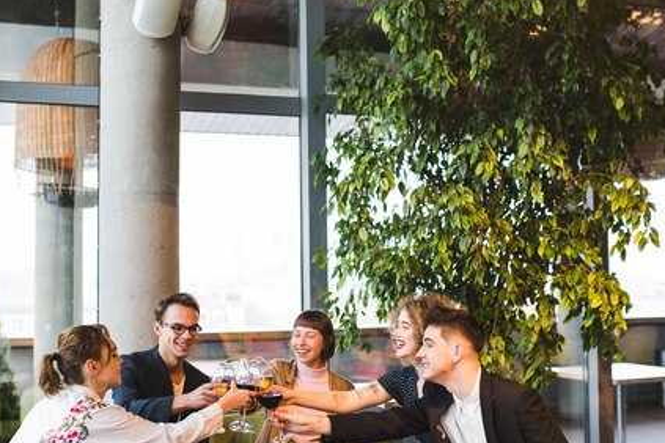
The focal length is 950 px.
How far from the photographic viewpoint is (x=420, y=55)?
15.1 feet

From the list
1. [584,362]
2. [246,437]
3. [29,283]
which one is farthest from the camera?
[584,362]

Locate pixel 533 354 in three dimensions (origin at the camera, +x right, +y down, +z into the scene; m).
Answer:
(0.99, 0.66, 4.79)

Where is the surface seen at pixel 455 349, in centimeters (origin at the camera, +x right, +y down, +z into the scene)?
(42, 44, 330)

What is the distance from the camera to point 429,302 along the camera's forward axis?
404 centimetres

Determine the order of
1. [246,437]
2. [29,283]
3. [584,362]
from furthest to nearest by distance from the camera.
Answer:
1. [584,362]
2. [29,283]
3. [246,437]

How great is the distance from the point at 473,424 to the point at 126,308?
196 cm

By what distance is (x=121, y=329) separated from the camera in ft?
15.0

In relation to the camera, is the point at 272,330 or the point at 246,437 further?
the point at 272,330

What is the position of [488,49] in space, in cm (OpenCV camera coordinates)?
(74, -82, 459)

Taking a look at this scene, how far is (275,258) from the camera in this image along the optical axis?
551 cm

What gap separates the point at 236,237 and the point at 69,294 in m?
0.99

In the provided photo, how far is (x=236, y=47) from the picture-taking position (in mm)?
5496

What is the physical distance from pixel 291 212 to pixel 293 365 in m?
1.40

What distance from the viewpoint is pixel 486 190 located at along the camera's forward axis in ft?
15.7

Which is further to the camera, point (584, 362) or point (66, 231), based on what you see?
point (584, 362)

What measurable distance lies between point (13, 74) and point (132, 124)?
2.73 feet

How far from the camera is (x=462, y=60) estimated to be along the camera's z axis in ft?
15.9

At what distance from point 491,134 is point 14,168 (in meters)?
2.46

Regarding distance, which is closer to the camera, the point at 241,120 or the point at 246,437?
the point at 246,437

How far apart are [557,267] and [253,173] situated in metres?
1.78

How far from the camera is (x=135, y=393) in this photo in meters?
3.81

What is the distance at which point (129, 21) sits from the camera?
4648mm
